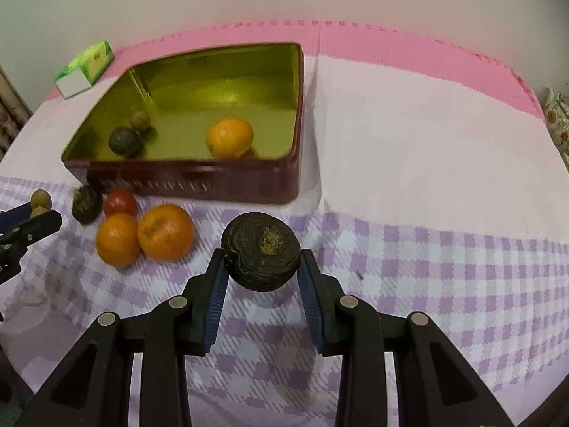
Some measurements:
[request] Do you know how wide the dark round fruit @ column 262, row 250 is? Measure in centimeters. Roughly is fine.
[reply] 4 cm
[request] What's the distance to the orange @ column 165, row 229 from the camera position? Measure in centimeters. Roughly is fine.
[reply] 15 cm
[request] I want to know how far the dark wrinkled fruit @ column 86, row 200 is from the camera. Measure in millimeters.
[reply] 190 mm
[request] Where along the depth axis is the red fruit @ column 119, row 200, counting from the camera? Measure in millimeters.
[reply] 179 mm
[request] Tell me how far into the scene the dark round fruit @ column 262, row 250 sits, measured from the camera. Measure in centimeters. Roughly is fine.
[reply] 11 cm
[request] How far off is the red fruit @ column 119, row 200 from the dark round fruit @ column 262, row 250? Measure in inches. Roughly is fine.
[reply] 5 in
